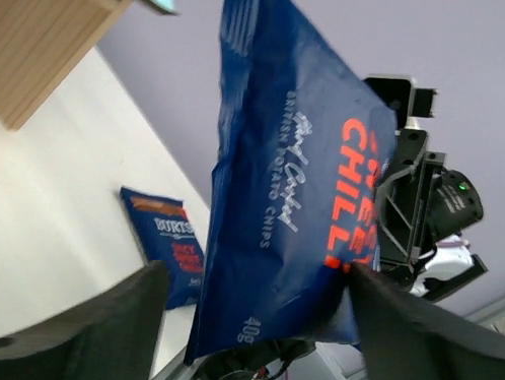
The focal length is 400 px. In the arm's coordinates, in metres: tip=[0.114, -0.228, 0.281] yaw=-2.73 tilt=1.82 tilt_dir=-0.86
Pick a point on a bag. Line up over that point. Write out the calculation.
Bag: at (289, 189)
Spot straight below the gripper: (260, 274)
Error right in the image ≈ -0.024 m (measured in the arm's xy plane; from this camera angle, the point appears right of the landing spot)
Error up in the image ≈ -0.013 m (measured in the arm's xy plane; from this camera angle, the point appears above the landing spot)
Image right, in the arm's axes = (cos(yaw), sin(yaw)) = (cos(-2.73), sin(-2.73)) = (-0.916, -0.400)
Image up, in the arm's axes = (-sin(yaw), cos(yaw)) = (0.400, -0.916)
Move = error right × image right + error up × image up = -0.024 × (-0.916, -0.400) + (-0.013) × (0.400, -0.916) = (0.017, 0.022) m
Goal = tip + move = (0.114, -0.228) + (0.017, 0.022) = (0.131, -0.206) m
Distance to move = √(0.017² + 0.022²) = 0.028 m
Lined up before moving (within 0.02 m)? 0.028 ≥ 0.02, so no
